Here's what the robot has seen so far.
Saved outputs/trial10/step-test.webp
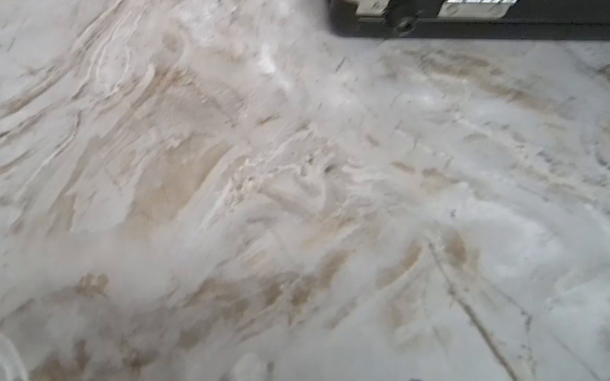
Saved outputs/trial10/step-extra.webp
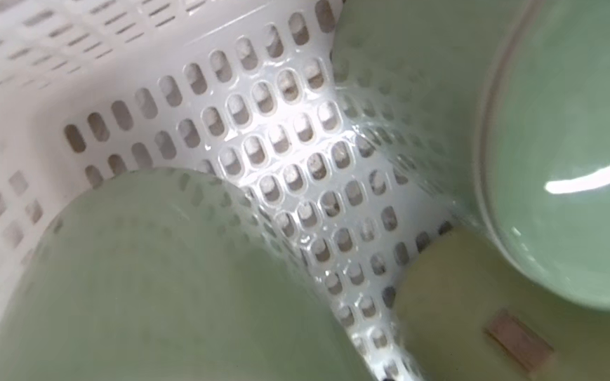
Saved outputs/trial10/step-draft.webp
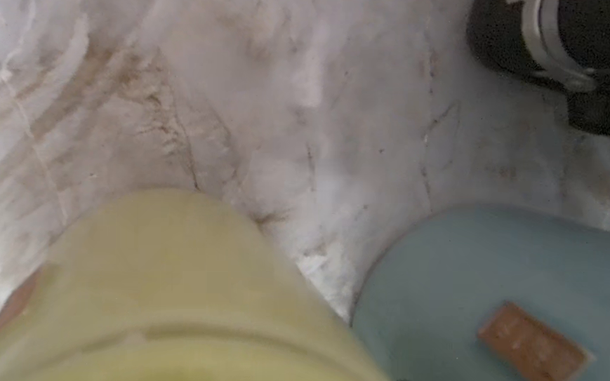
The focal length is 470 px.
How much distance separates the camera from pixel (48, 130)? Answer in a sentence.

The scene depth at pixel (48, 130) is 11.9cm.

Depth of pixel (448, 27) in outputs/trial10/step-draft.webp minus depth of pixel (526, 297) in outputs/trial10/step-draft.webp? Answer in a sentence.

With pixel (526, 297) in outputs/trial10/step-draft.webp set to zero depth, pixel (448, 27) in outputs/trial10/step-draft.webp sits at 3.6cm.

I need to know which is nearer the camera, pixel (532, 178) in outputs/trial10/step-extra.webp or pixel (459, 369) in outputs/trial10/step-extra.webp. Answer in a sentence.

Comparing pixel (532, 178) in outputs/trial10/step-extra.webp with pixel (459, 369) in outputs/trial10/step-extra.webp, the nearer to the camera is pixel (532, 178) in outputs/trial10/step-extra.webp.

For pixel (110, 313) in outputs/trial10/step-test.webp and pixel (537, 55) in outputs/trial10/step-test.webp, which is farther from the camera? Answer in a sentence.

From the camera's viewpoint, the farther of pixel (110, 313) in outputs/trial10/step-test.webp and pixel (537, 55) in outputs/trial10/step-test.webp is pixel (537, 55) in outputs/trial10/step-test.webp.

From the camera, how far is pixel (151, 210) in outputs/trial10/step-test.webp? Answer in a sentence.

The distance between the lens and pixel (151, 210) in outputs/trial10/step-test.webp is 20.4cm.

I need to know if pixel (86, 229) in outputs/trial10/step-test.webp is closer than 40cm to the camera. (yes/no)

Yes.

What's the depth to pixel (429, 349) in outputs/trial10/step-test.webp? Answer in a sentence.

The z-distance from the camera to pixel (429, 349) in outputs/trial10/step-test.webp is 19.4cm.

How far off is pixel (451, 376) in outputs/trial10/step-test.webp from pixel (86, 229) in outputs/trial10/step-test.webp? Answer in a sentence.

The Euclidean distance from pixel (86, 229) in outputs/trial10/step-test.webp to pixel (451, 376) in outputs/trial10/step-test.webp measures 14.9cm.

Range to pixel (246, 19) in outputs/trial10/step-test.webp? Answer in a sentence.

The camera is separated from pixel (246, 19) in outputs/trial10/step-test.webp by 28.3cm.

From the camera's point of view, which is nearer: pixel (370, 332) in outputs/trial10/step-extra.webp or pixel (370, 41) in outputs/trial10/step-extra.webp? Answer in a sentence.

Between pixel (370, 332) in outputs/trial10/step-extra.webp and pixel (370, 41) in outputs/trial10/step-extra.webp, the lens is nearest to pixel (370, 41) in outputs/trial10/step-extra.webp.

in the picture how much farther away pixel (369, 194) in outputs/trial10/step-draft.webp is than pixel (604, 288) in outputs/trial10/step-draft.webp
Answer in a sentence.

The extra depth of pixel (369, 194) in outputs/trial10/step-draft.webp over pixel (604, 288) in outputs/trial10/step-draft.webp is 4.3cm.

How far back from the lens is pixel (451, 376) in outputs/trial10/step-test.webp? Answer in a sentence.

The z-distance from the camera to pixel (451, 376) in outputs/trial10/step-test.webp is 19.1cm.

